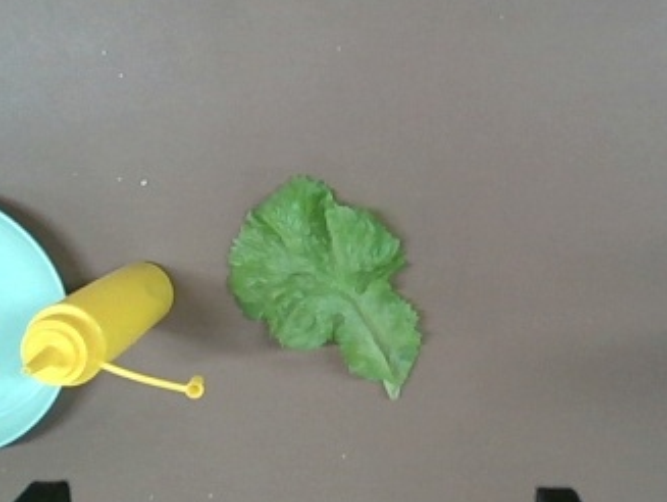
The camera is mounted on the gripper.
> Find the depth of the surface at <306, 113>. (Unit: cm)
55.0 centimeters.
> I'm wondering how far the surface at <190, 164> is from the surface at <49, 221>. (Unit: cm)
11.4 centimeters.
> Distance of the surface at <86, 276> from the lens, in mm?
587 millimeters.
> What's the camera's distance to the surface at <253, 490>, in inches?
23.8 inches.
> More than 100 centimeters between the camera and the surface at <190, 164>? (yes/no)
No.
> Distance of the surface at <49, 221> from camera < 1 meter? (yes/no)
Yes.
